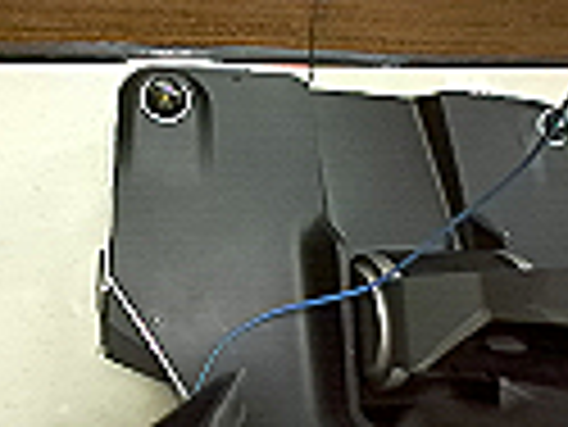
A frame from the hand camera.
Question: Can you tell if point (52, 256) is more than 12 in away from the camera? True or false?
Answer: True

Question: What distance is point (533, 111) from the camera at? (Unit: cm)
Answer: 61.2 cm

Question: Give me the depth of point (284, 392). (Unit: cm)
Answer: 40.3 cm

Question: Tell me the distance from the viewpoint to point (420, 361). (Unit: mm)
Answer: 351 mm

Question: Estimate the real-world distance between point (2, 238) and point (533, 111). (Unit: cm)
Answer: 84.3 cm

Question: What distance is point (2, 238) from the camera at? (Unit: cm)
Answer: 66.1 cm

